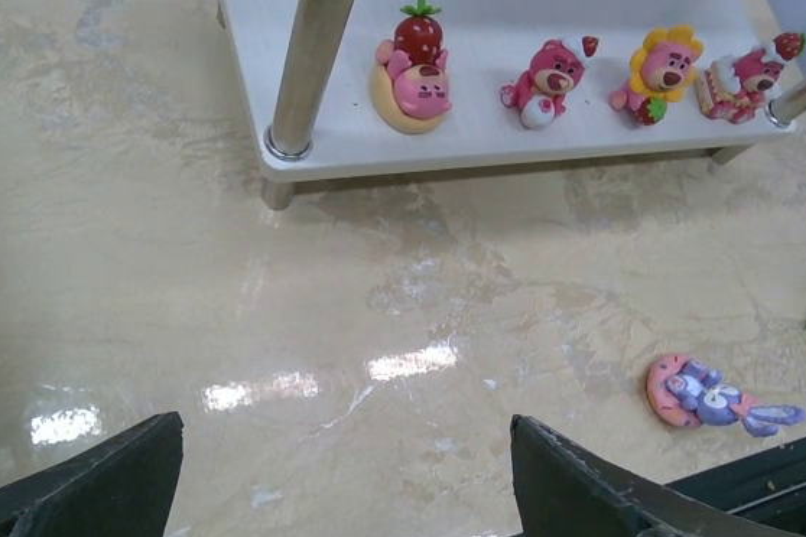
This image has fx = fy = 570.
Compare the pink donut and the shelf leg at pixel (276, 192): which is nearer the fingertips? the shelf leg
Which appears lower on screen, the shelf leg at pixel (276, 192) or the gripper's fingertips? the gripper's fingertips
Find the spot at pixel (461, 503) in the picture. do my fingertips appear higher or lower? higher
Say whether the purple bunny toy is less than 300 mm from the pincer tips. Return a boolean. false
